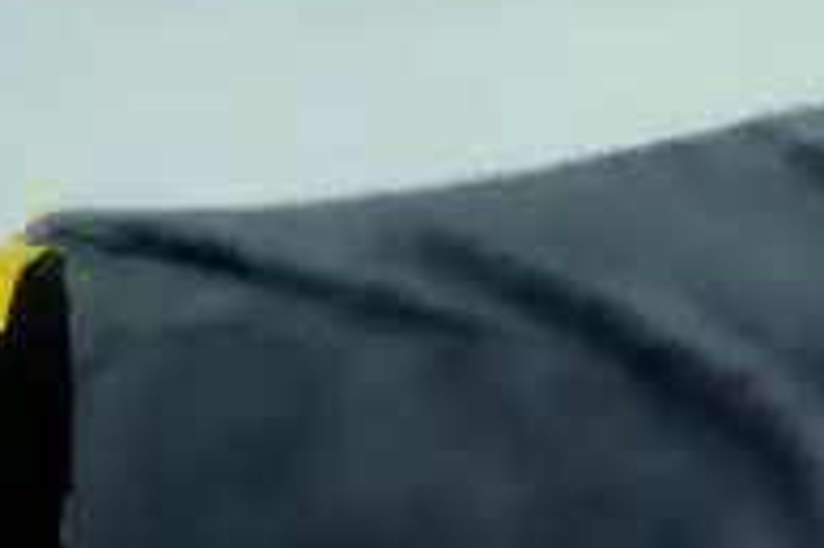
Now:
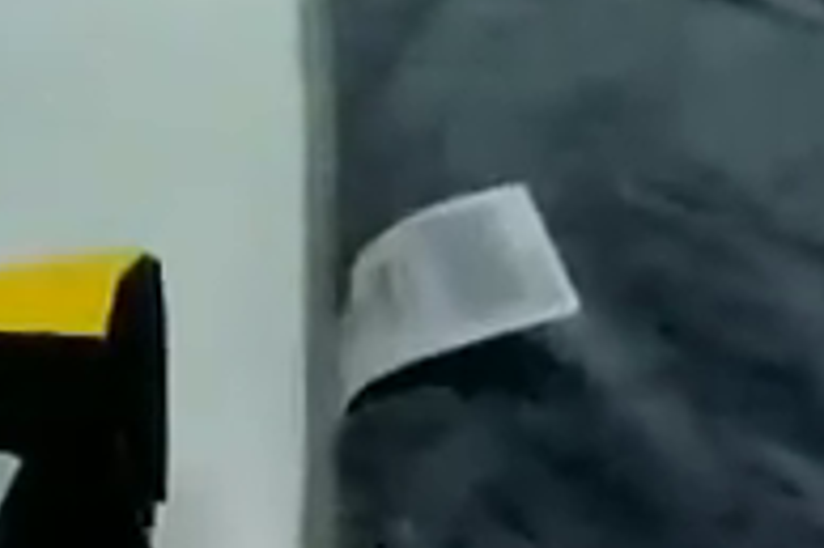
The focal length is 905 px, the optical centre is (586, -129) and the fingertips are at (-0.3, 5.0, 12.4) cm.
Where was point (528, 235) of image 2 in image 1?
out of view
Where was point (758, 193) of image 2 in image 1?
[372, 544]
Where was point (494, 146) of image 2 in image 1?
[136, 520]
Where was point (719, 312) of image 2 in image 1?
out of view
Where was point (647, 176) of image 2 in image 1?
[267, 542]
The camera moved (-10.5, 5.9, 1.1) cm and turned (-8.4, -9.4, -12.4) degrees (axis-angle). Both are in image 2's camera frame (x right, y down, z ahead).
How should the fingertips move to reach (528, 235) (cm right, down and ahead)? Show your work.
Match in image 1: out of view, so can't triangulate
Depth ~ 14.9 cm
Right of the camera ~ -1.0 cm
Down from the camera ~ 6.4 cm
Offset = (right, down, depth) - fingertips = (-1.0, 6.4, 14.9) - (-0.3, 5.0, 12.4) = (-0.7, 1.4, 2.5) cm
Would closing now pinch that exact spot? no
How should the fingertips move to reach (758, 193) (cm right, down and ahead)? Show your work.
Match in image 1: (372, 544)
Lens distortion: too large to triangulate
Depth ~ 21.6 cm
Right of the camera ~ 4.3 cm
Down from the camera ~ 8.1 cm
Offset = (right, down, depth) - fingertips = (4.3, 8.1, 21.6) - (-0.3, 5.0, 12.4) = (4.6, 3.1, 9.2) cm
Would closing now pinch that exact spot? no
